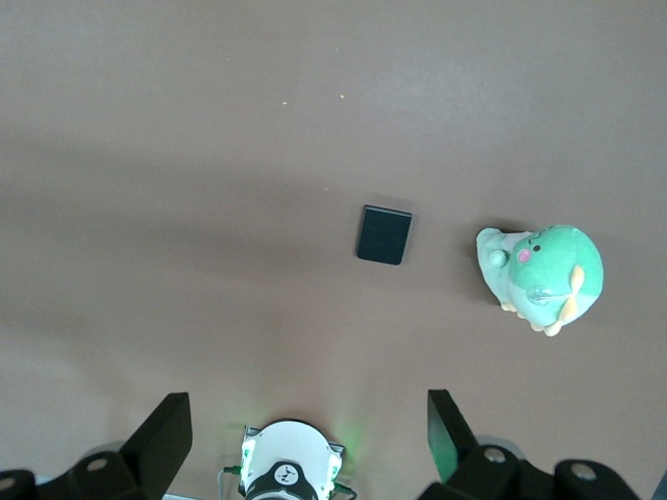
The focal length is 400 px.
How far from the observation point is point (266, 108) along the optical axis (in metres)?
0.587

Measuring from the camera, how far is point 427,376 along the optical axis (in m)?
0.703

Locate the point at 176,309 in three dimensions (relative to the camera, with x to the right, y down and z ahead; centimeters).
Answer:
(-27.4, 10.0, 69.2)

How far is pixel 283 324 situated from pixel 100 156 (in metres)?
0.393

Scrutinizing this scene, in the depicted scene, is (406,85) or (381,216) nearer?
(406,85)

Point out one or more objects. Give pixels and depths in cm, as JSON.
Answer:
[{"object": "small black phone", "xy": [385, 234], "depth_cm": 62.6}, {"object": "green plush dinosaur", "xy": [542, 273], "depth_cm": 46.2}]

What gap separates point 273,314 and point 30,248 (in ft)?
1.390

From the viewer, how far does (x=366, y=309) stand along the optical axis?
2.207 ft

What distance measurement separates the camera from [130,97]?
23.28 inches

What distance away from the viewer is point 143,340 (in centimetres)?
71.3

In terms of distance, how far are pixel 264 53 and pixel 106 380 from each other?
639 mm

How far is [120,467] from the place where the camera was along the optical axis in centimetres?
10.3

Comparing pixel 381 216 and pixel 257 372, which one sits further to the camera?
pixel 257 372

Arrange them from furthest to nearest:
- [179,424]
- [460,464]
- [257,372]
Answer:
[257,372]
[179,424]
[460,464]

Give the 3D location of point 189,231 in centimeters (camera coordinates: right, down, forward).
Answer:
(-23.6, -3.2, 64.9)

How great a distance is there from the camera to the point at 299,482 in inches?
24.93

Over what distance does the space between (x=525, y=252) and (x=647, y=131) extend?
0.287 meters

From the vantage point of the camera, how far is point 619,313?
2.130 feet
